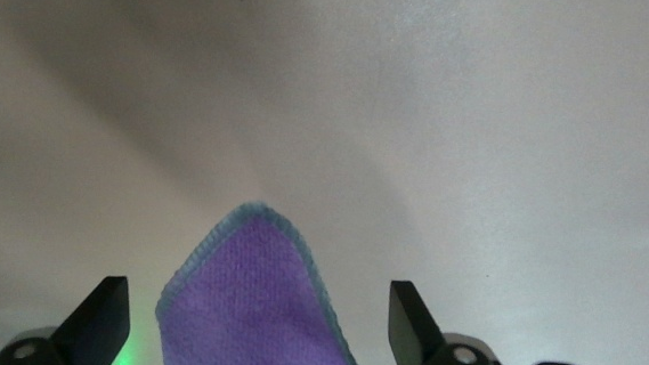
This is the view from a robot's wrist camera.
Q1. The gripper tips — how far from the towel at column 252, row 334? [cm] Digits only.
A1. 1.6

